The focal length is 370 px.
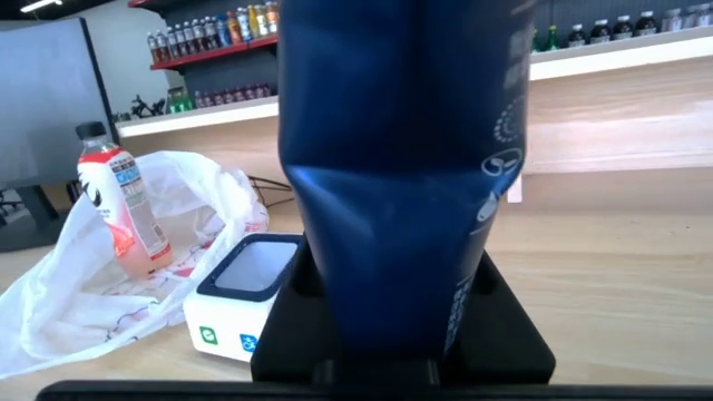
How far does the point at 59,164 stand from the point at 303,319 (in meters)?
0.864

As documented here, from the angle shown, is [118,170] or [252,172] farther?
[252,172]

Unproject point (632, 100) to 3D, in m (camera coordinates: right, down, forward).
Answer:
(0.356, -0.128, 0.472)

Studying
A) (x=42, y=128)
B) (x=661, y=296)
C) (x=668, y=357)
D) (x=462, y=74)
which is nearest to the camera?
(x=462, y=74)

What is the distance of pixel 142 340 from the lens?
1.255ft

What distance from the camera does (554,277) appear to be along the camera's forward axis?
354mm

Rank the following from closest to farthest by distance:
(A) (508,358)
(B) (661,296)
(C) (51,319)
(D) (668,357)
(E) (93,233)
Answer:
(A) (508,358) < (D) (668,357) < (B) (661,296) < (C) (51,319) < (E) (93,233)

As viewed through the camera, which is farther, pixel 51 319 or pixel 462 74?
pixel 51 319

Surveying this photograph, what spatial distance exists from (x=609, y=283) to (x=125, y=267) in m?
0.583

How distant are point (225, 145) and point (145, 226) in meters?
0.288

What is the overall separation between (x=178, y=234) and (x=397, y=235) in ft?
1.968

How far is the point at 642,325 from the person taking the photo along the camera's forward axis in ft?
0.932

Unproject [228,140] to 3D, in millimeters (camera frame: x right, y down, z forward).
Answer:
(-258, -120, 744)

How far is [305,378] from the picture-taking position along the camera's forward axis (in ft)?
0.217

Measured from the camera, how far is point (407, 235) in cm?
5.4

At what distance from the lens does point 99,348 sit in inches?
13.92

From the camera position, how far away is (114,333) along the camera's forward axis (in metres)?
0.395

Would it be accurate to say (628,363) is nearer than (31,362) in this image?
Yes

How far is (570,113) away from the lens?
19.71 inches

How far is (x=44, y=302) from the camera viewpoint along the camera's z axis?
0.417m

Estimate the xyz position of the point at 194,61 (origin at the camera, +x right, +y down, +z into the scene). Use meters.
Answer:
(-1.018, -0.869, 2.300)

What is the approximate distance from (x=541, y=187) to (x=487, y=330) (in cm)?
51.3

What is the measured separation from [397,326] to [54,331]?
48.9 centimetres
